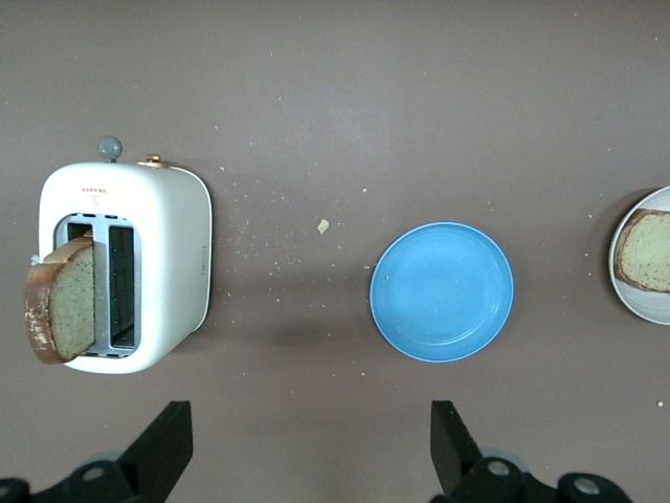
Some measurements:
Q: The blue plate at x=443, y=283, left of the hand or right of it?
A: right
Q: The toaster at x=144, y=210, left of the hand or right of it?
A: left
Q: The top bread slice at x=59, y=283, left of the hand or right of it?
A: left
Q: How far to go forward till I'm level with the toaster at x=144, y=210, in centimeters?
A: 24.5
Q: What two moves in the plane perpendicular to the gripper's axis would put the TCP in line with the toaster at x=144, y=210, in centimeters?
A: left 18.2; up 8.7
